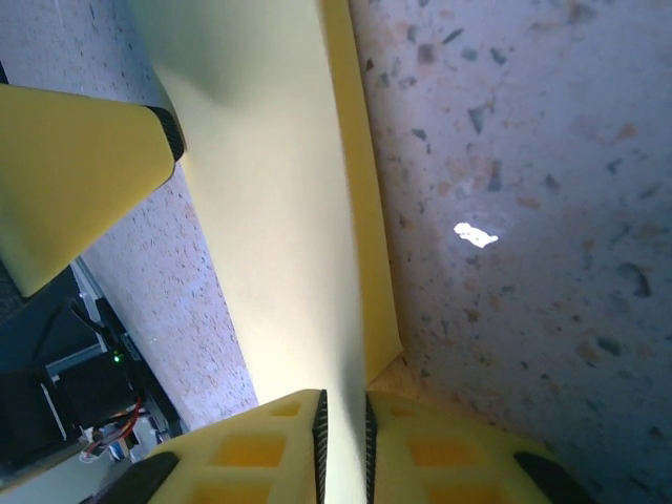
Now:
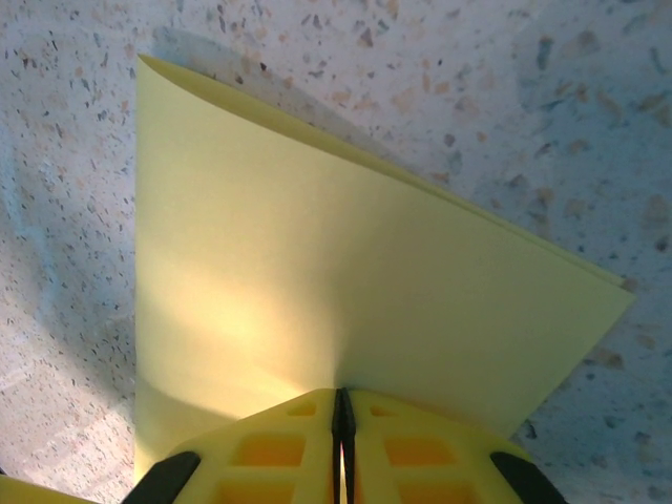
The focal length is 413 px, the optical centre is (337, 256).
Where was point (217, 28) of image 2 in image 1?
out of view
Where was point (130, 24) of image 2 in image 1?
out of view
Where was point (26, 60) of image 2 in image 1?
out of view
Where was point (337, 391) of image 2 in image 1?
on the gripper
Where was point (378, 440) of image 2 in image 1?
on the gripper
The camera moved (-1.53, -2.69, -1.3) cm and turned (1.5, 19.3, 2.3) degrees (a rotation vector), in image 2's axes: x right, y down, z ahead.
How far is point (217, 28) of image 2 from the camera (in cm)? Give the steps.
Same point in image 1: out of view, so can't triangulate
Estimated depth ≈ 7.5 cm
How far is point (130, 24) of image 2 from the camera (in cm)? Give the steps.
Same point in image 1: out of view, so can't triangulate
Estimated depth ≈ 8.6 cm
